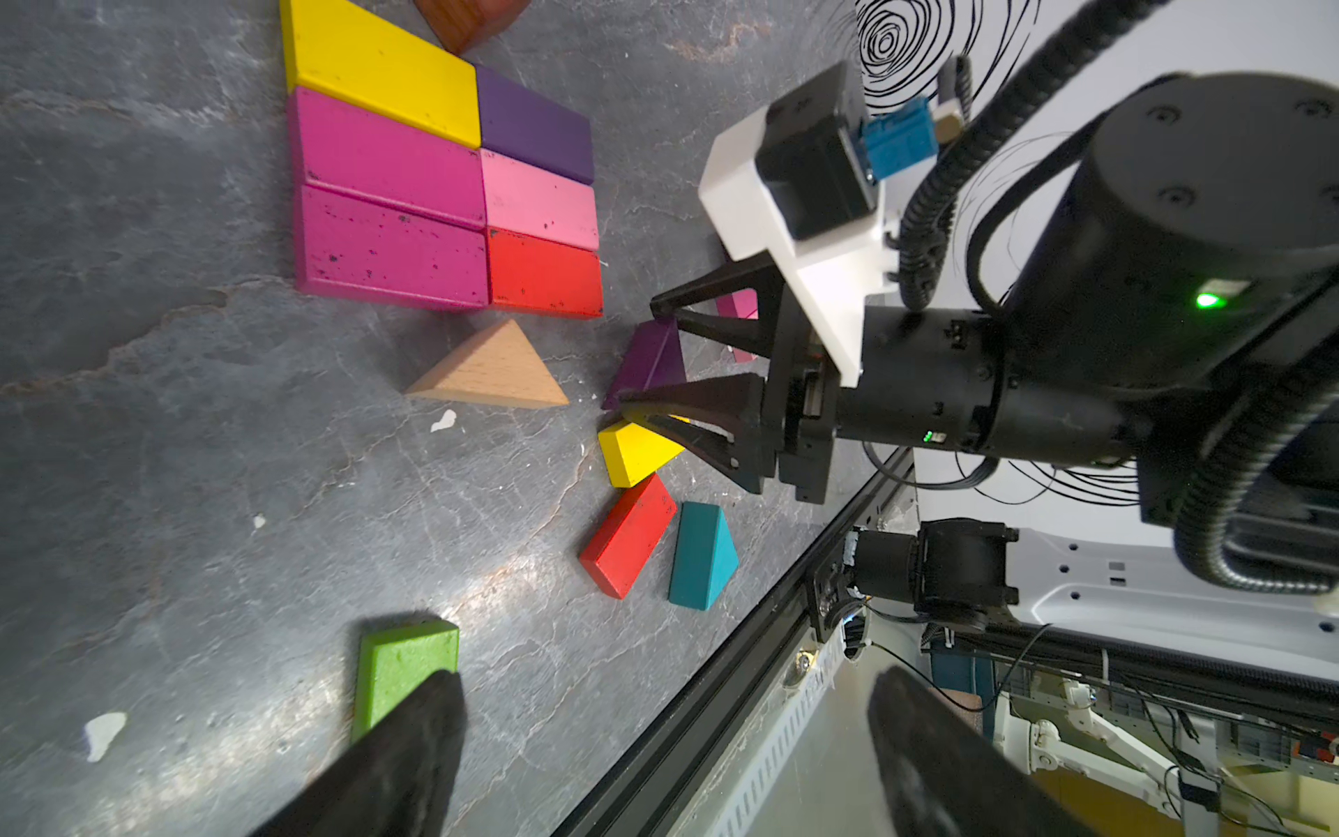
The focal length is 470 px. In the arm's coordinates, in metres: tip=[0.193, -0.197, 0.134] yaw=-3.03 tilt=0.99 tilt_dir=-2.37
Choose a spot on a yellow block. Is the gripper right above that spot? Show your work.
Yellow block: at (633, 452)
Going straight down, the gripper lands at: (407, 583)
Offset right in the picture ≈ 0.105 m
Offset up in the picture ≈ 0.046 m
Picture right, in the arm's axes = (cos(yaw), sin(yaw)) = (cos(-3.03), sin(-3.03)) = (-0.994, -0.111)
Picture up, in the arm's axes = (-sin(yaw), cos(yaw)) = (0.111, -0.994)
Move = offset right × picture right + offset up × picture up = 0.105 × (-0.994, -0.111) + 0.046 × (0.111, -0.994) = (-0.099, -0.057) m
New position = tip + move = (0.193, -0.197) + (-0.099, -0.057) = (0.094, -0.254) m
Distance to move = √((-0.099)² + (-0.057)²) = 0.114 m
Lined up (within 0.02 m)? 0.114 ≥ 0.02, so no
